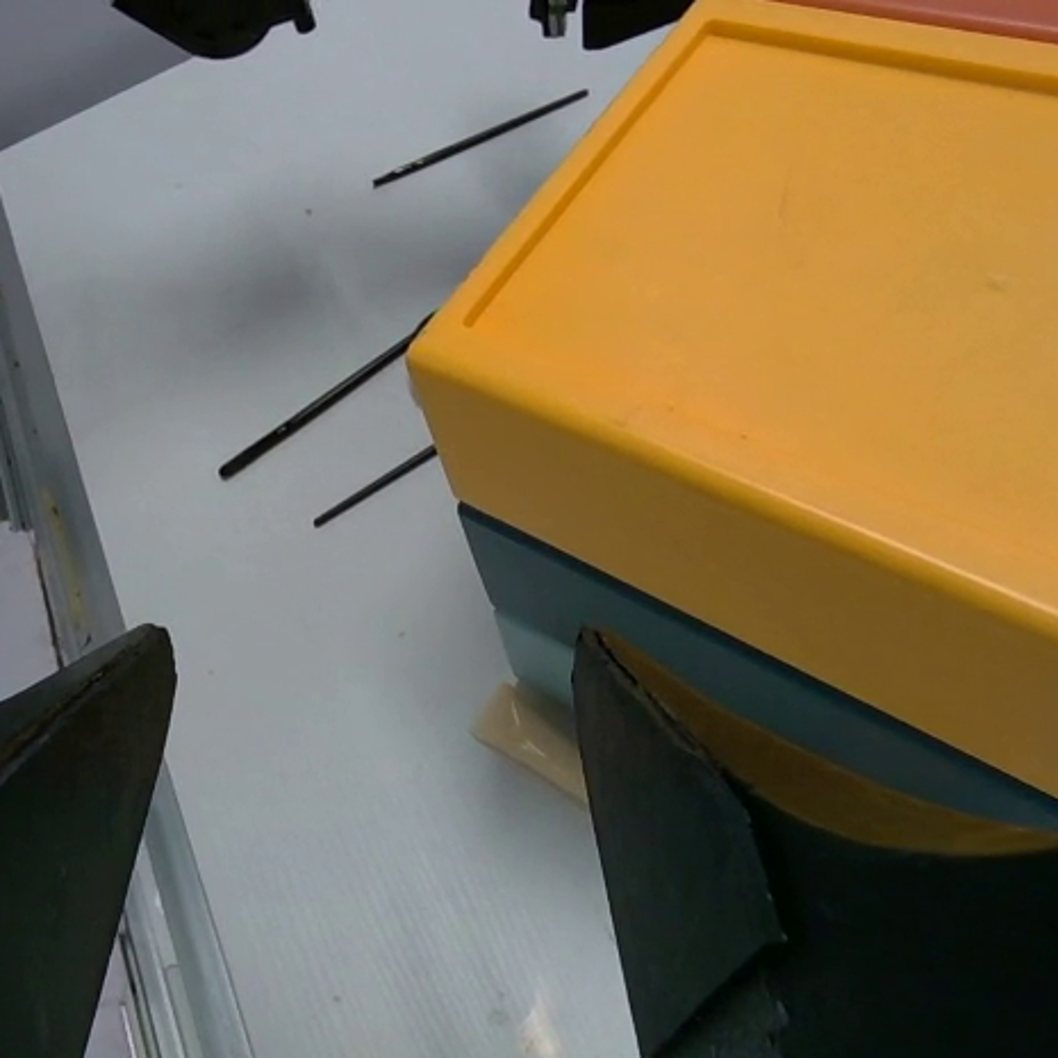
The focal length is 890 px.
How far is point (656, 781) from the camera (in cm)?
10.3
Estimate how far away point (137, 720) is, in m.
0.130
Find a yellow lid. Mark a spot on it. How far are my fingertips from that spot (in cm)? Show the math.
Where the fingertips would meet: at (372, 649), depth ~ 14.9 cm
Yellow lid: at (790, 360), depth ~ 20.3 cm
Forward = object depth - fingertip depth = 20.3 - 14.9 = 5.4 cm
Right of the fingertips ~ 9.3 cm
Down from the fingertips ~ -6.0 cm
Distance = sqrt(forward**2 + right**2 + down**2) = sqrt(5.4**2 + 9.3**2 + (-6.0)**2) = 12.3 cm
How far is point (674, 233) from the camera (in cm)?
23.0
